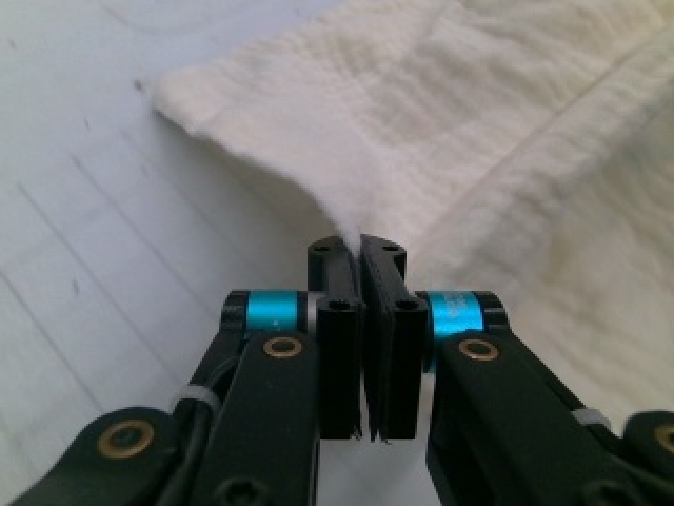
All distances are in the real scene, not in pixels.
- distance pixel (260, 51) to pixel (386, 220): 9.9 cm.
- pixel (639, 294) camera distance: 15.5 cm.
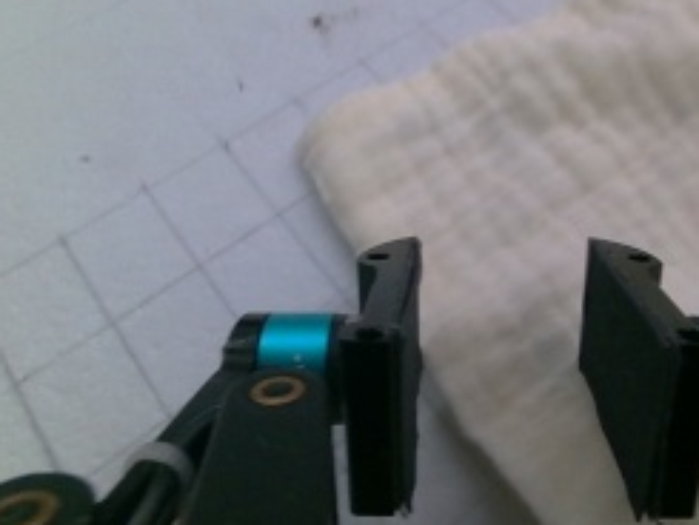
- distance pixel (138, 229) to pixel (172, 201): 0.9 cm.
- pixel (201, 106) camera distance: 15.4 cm.
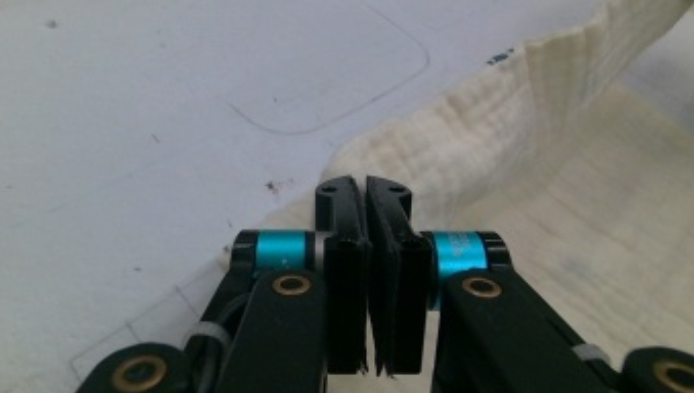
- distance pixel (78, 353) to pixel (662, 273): 25.4 cm.
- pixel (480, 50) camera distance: 31.6 cm.
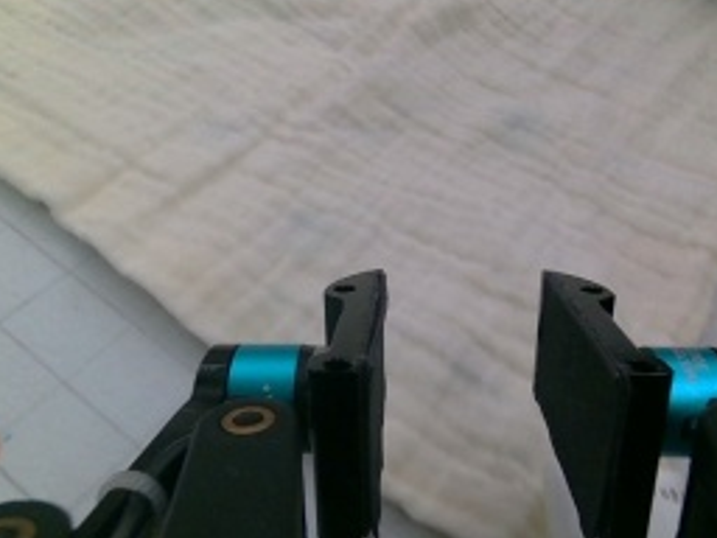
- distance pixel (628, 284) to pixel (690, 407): 10.1 cm.
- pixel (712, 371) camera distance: 7.5 cm.
